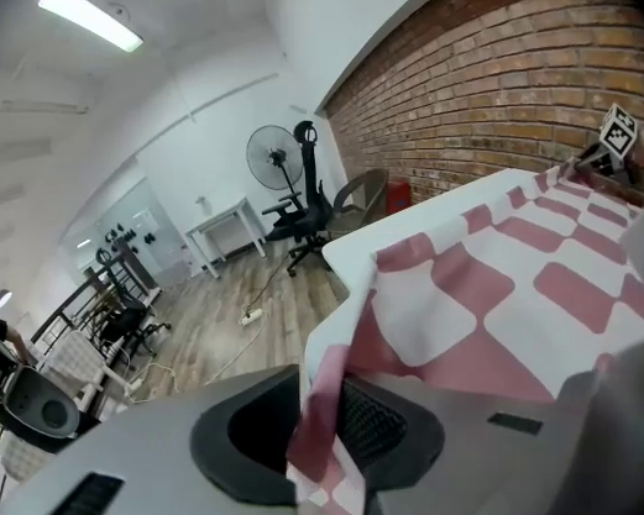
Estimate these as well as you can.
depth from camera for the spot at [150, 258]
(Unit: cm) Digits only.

412.3

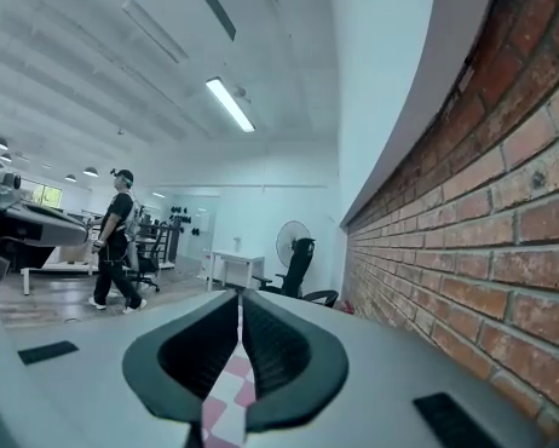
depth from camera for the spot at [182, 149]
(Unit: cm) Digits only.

434.4

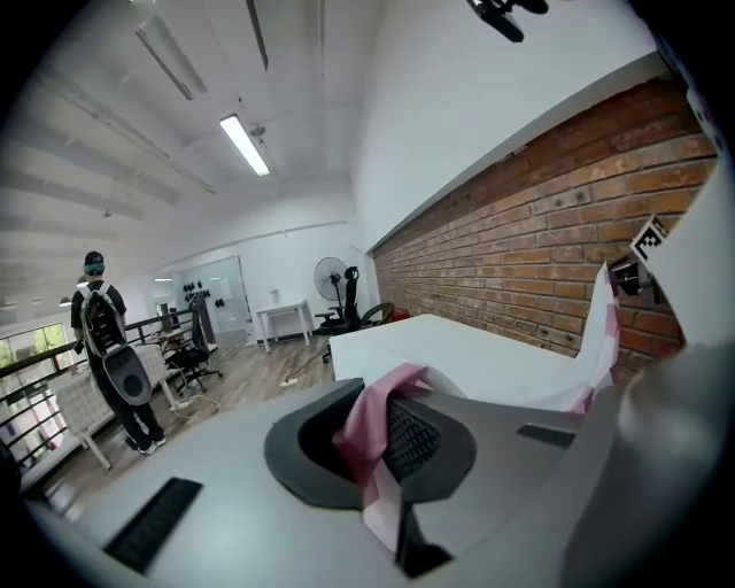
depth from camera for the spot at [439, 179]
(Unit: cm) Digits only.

76.7

